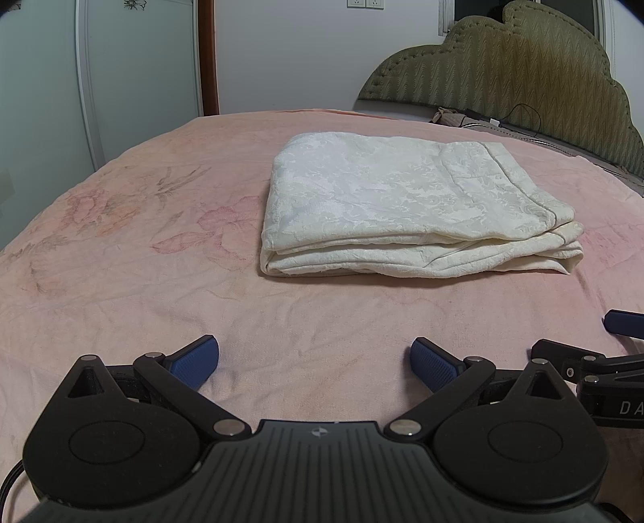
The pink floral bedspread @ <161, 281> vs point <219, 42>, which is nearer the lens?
the pink floral bedspread @ <161, 281>
